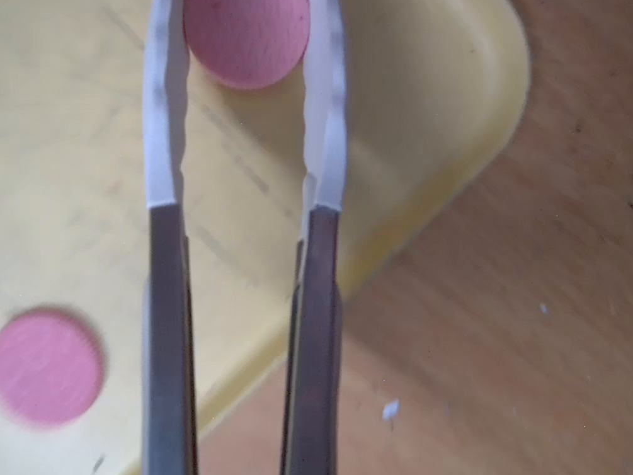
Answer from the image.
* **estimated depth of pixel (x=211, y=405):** 15.9 centimetres
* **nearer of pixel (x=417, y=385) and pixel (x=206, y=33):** pixel (x=206, y=33)
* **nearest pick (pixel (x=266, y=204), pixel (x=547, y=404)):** pixel (x=266, y=204)
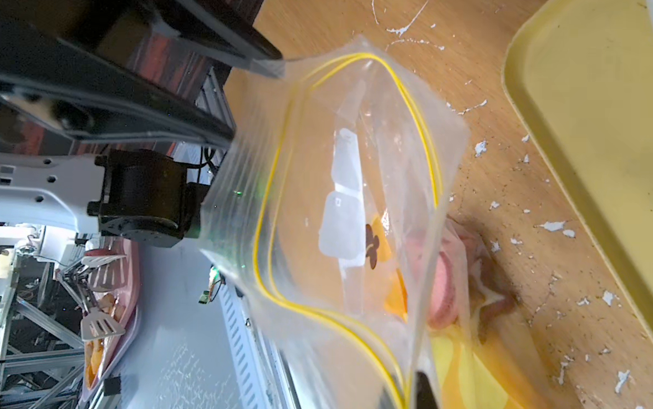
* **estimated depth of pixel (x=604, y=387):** 17.1 centimetres
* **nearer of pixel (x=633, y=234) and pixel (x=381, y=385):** pixel (x=381, y=385)
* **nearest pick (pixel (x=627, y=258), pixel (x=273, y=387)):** pixel (x=627, y=258)
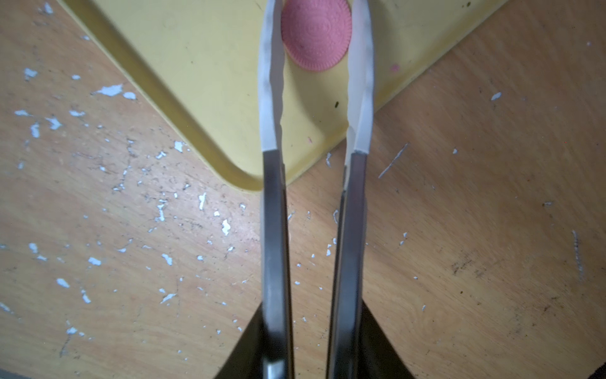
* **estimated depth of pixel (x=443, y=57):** 14.3 centimetres
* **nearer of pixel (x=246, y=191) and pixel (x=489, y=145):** pixel (x=246, y=191)
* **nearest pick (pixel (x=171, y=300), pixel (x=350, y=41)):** pixel (x=350, y=41)
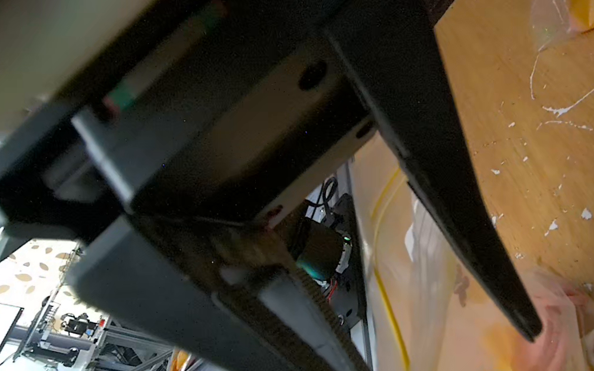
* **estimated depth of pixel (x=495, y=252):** 9.6 centimetres
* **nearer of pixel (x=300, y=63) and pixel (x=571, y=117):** pixel (x=300, y=63)
